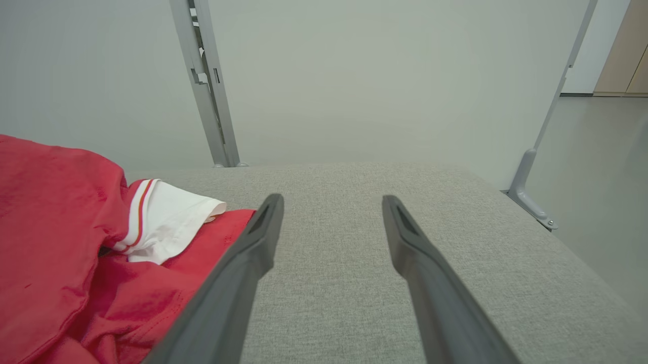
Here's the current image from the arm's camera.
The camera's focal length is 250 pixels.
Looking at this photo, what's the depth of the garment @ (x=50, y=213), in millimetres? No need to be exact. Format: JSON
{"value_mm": 242}
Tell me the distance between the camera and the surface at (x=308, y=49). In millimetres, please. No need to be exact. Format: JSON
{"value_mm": 616}
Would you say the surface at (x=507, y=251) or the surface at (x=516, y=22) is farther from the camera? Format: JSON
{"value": "surface at (x=516, y=22)"}
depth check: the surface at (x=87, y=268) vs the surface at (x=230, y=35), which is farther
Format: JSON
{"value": "surface at (x=230, y=35)"}
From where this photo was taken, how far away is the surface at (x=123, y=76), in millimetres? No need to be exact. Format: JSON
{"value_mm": 606}
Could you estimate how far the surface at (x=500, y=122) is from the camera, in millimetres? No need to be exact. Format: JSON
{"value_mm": 754}
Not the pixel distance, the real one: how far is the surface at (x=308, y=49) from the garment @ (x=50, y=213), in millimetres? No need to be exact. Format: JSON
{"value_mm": 575}
